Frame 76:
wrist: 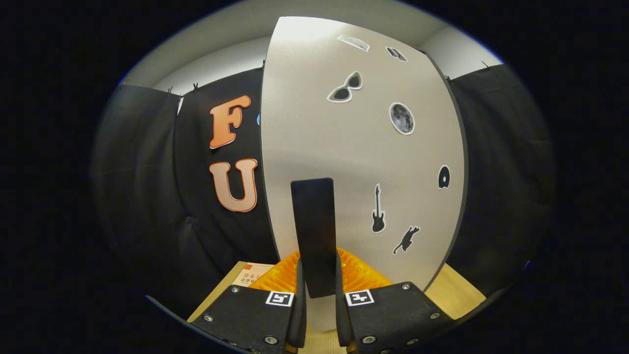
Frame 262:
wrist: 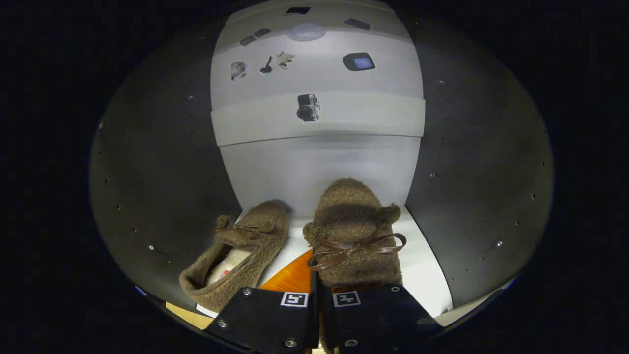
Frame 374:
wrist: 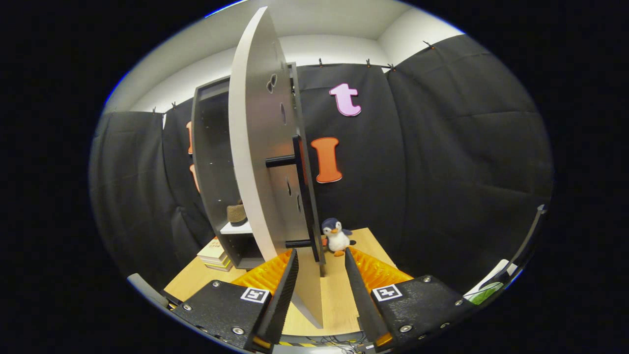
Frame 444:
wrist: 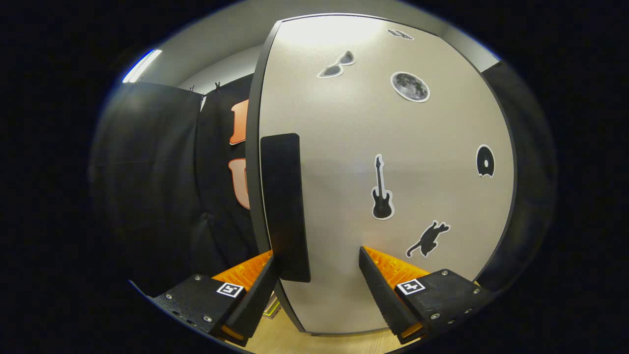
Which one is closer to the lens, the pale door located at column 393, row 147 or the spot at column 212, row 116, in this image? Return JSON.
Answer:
{"answer": "pale door located at column 393, row 147"}
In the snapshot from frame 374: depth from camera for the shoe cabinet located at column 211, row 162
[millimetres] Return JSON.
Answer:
{"answer_mm": 523}
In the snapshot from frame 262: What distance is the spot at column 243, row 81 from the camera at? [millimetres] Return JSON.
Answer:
{"answer_mm": 177}
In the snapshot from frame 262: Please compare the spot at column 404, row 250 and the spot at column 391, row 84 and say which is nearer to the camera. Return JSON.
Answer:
{"answer": "spot at column 391, row 84"}
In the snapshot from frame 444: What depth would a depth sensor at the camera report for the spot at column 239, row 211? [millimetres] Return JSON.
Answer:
{"answer_mm": 704}
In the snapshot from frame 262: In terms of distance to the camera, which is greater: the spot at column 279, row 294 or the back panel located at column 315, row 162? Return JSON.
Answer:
{"answer": "back panel located at column 315, row 162"}
